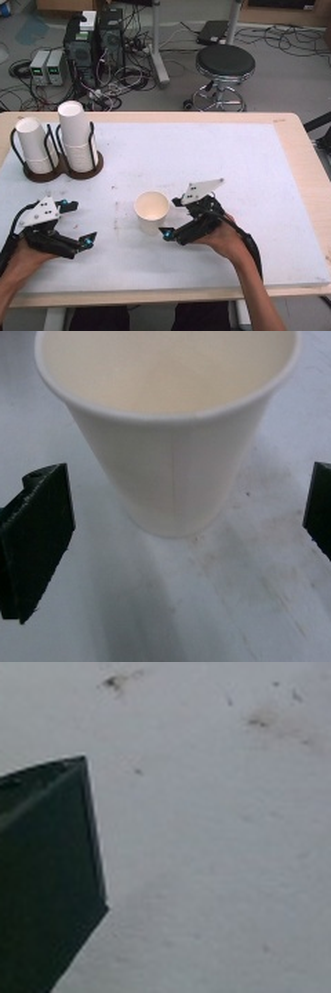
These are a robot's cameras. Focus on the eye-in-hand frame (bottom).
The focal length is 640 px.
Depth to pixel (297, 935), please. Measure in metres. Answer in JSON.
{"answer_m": 0.14}

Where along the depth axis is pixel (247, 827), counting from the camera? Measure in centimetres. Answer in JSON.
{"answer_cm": 16}

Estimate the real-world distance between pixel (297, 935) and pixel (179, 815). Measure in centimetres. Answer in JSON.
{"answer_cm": 5}

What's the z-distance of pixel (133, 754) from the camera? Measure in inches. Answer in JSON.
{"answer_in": 7}

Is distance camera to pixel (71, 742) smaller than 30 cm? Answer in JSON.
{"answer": true}

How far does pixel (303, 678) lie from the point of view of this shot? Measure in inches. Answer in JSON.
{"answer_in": 8}

